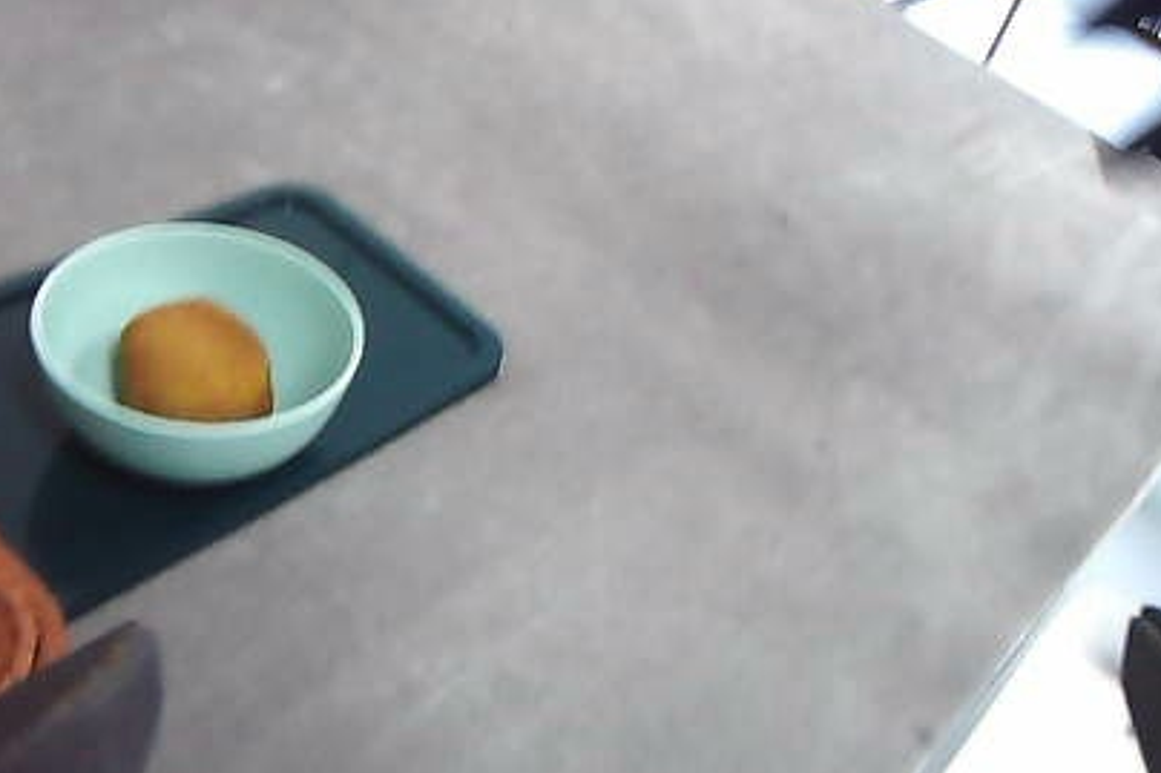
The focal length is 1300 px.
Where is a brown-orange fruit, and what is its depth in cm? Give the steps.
Location: (191, 363)
Opposite edges: (119, 360), (268, 360)
Size in pixels = 268 − 119 = 149 px
Real size ≈ 5.6 cm
Distance = focal length × real size / size in pixels = 1300 × 5.6 / 149 = 48.9 cm
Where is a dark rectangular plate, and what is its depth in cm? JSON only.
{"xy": [412, 340], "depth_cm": 62.0}
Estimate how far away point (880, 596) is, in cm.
58.5
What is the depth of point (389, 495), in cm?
54.7
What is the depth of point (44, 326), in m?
0.486
